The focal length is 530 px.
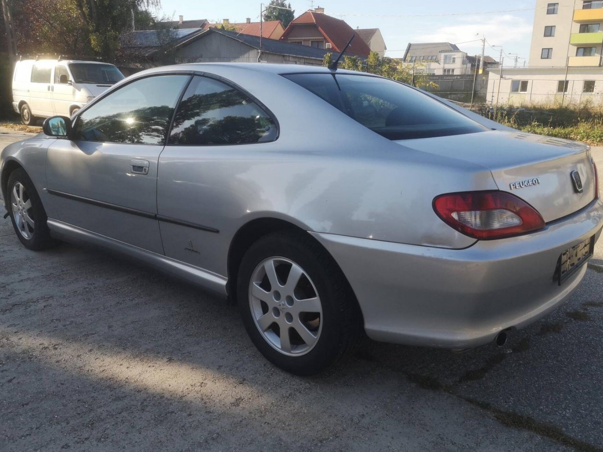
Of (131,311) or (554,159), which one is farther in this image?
(131,311)

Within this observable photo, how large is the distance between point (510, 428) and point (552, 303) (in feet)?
1.89

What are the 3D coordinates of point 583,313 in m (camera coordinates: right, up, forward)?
(1.78, -0.55, 3.28)

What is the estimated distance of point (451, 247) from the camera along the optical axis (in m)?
1.98

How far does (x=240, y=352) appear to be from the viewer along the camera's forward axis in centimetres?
285

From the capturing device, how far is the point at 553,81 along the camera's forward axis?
4244 centimetres

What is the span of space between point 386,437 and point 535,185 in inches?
47.7

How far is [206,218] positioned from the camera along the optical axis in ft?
9.20

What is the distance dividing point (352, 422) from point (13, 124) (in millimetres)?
18235

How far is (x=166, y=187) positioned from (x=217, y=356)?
991 millimetres

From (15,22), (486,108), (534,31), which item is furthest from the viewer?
(534,31)

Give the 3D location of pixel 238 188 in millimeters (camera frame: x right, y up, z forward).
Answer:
(-312, 183, 2608)

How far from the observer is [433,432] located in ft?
7.12

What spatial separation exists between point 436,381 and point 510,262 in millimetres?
843

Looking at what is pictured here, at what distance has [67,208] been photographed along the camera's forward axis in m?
3.87

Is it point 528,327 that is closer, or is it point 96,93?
point 528,327

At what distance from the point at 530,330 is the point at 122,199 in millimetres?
2608

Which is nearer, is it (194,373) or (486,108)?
(194,373)

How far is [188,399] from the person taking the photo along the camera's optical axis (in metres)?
2.40

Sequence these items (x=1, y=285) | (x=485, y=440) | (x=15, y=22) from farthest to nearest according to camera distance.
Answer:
(x=15, y=22) → (x=1, y=285) → (x=485, y=440)

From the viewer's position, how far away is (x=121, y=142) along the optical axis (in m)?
3.39

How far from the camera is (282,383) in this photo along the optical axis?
2.55 meters

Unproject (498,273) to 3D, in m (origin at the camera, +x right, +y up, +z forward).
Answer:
(0.75, -0.18, 1.99)
